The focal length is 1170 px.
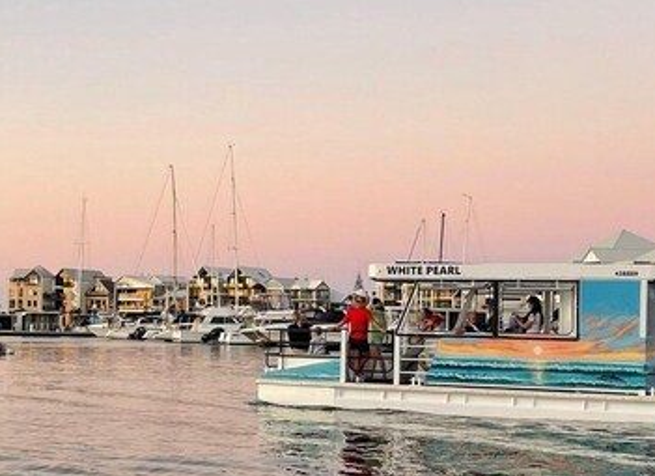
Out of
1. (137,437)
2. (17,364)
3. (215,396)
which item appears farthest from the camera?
(17,364)

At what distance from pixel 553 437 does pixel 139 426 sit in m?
10.5

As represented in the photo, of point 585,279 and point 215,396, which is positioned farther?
point 215,396

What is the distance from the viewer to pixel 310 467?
2068 cm

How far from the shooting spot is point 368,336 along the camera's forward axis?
3194 centimetres

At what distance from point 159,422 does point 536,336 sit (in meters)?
10.0

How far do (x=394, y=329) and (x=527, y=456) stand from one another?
861 cm

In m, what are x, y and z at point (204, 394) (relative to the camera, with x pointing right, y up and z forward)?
(-4.51, -5.75, 42.60)

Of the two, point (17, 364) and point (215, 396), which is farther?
point (17, 364)

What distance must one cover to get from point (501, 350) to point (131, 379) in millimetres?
28287

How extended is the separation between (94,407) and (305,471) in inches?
676

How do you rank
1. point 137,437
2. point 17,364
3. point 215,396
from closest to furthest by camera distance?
point 137,437 → point 215,396 → point 17,364

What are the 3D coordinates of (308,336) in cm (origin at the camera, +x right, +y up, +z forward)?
(-72, -377, 4446)

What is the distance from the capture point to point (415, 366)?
99.9 ft

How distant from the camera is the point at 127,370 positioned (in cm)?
6412

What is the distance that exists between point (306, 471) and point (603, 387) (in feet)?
34.2

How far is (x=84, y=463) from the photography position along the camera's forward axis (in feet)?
69.8

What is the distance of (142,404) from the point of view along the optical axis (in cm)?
3770

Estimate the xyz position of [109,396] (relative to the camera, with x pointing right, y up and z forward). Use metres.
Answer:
(-7.78, -5.66, 41.33)

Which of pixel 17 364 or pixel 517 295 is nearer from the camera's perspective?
pixel 517 295

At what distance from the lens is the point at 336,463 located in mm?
21144

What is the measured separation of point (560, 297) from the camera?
93.6ft

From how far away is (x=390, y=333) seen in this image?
30610 mm
